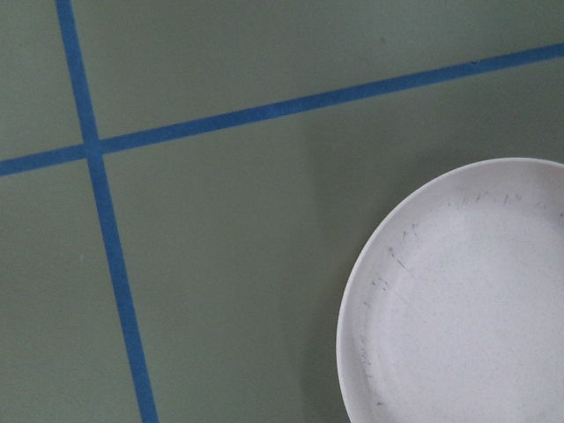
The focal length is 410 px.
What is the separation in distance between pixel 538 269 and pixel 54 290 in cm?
31.2

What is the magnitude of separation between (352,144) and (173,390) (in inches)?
7.75

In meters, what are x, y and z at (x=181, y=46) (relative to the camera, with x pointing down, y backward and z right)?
(-0.111, -0.271, -0.067)

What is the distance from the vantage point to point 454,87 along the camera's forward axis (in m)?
0.282

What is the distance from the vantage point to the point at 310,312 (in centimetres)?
26.8

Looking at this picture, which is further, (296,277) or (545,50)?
(545,50)

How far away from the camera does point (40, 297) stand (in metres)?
0.256

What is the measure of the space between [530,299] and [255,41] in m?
0.249

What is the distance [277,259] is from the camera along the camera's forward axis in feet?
0.878

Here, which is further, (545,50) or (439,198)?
(545,50)

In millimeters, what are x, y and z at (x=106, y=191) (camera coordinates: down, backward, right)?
(-14, -262, -113)

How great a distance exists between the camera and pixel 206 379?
26.0cm

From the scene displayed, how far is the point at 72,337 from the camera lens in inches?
10.07

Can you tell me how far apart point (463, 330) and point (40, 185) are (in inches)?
11.36

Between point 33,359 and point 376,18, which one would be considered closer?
point 33,359

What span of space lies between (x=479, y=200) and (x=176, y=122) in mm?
202

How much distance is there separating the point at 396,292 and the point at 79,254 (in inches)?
7.99

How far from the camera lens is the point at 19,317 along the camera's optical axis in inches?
10.00

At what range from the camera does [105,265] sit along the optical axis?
25.9cm

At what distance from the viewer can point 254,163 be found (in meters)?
0.270

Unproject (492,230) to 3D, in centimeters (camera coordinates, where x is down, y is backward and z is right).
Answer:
(1.1, -27.0, 13.8)
